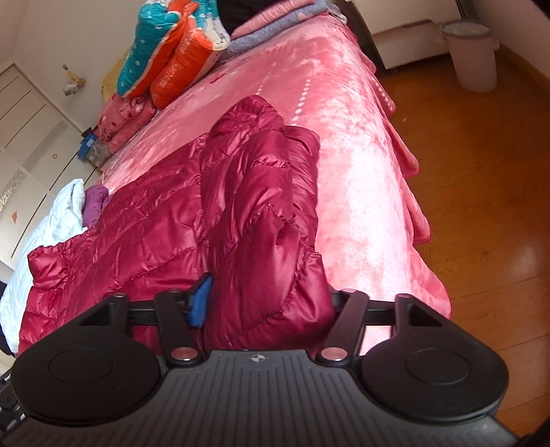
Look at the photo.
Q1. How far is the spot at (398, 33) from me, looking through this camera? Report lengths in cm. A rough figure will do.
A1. about 81 centimetres

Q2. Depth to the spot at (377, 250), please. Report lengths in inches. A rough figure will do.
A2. about 7 inches

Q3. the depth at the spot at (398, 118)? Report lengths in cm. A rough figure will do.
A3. about 83 centimetres

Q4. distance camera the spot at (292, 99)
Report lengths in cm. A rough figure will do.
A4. about 37 centimetres

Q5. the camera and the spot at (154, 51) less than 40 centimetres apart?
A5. no

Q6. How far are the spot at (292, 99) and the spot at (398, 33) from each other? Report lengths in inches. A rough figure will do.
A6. about 39 inches

